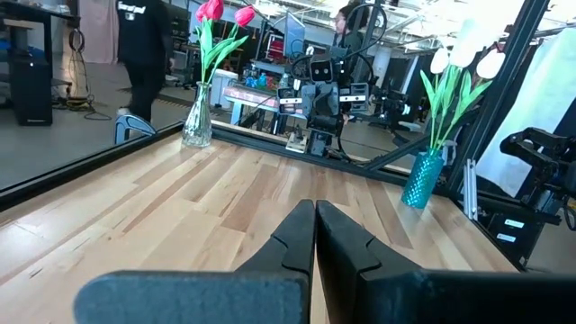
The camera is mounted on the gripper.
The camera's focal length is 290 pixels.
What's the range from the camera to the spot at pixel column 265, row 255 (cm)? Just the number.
6.5

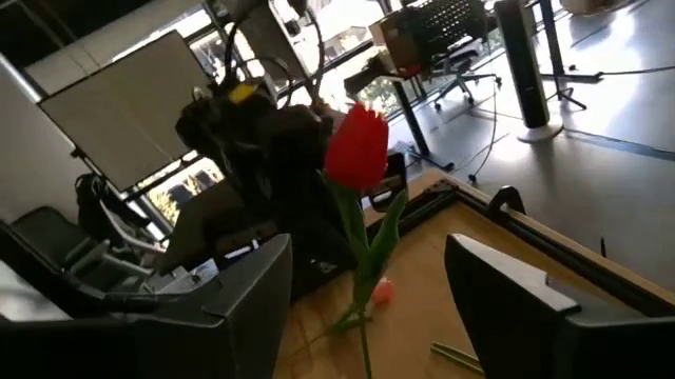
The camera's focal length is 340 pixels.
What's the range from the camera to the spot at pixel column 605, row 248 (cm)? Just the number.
145.6

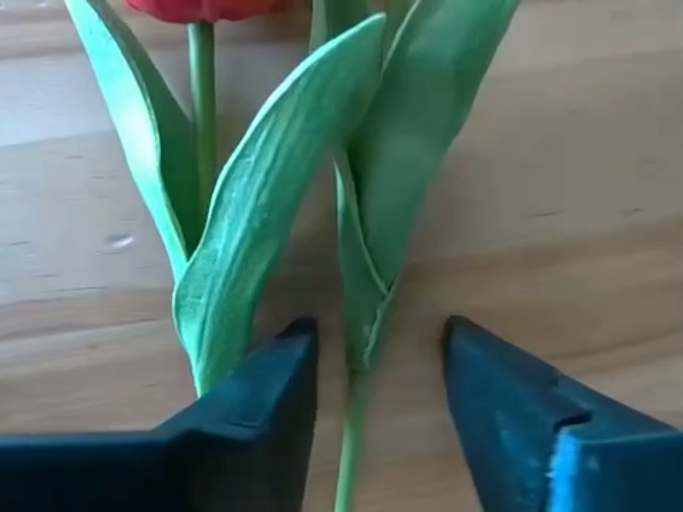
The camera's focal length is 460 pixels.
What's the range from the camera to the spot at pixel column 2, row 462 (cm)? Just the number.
3.5

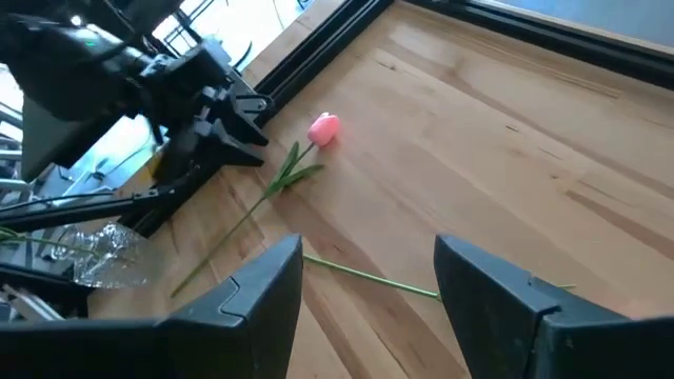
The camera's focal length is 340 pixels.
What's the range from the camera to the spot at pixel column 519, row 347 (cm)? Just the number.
6.5

